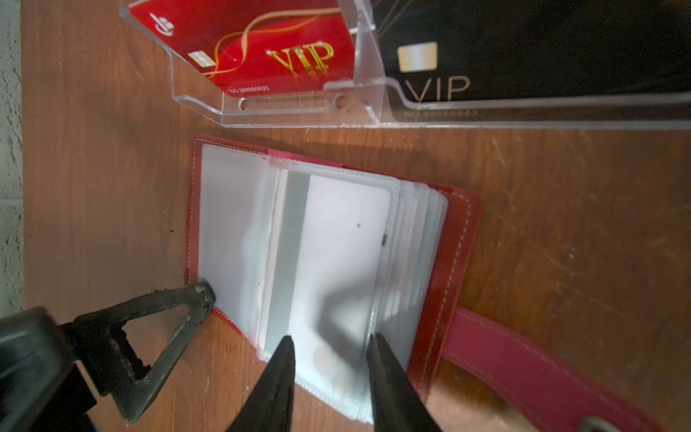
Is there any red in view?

Yes, there is.

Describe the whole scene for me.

A red-edged card wallet is open on a brown wood-look surface, with a white card showing in its clear sleeves. Behind it, a clear plastic stand holds a red VIP card and a black one. Dark gripper parts reach in from the left and bottom, and a red strap is at the lower right.

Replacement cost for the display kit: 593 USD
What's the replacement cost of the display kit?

The display kit costs 593 USD to replace.

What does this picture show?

An open red card wallet with clear sleeves lies on a brown wood-look surface, with gripper parts over it and red and black cards in a clear stand nearby.

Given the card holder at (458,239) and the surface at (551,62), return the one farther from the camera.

the card holder at (458,239)

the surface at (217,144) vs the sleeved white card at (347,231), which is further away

the surface at (217,144)

